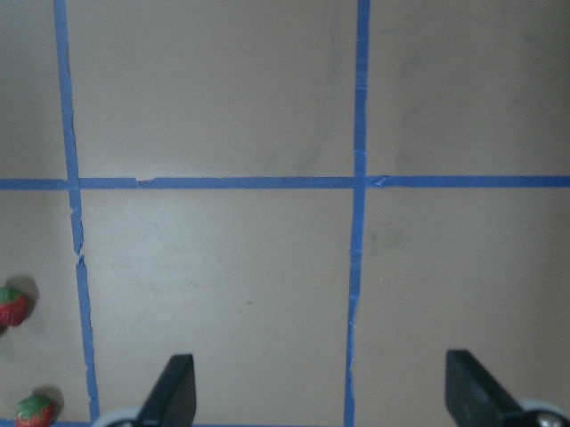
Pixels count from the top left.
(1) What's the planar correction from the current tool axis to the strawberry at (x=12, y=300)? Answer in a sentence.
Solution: Move the gripper 0.249 meters left and 0.036 meters down.
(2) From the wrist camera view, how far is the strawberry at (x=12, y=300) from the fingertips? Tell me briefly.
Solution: 0.315 meters.
